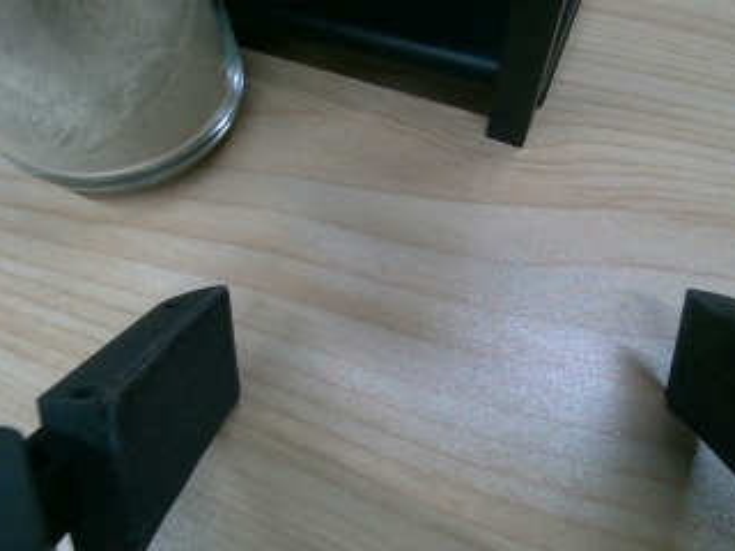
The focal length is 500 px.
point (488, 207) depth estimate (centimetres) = 16
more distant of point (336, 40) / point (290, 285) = point (336, 40)
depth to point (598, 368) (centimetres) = 13
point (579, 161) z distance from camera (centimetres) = 16
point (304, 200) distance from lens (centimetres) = 17
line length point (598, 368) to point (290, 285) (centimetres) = 9
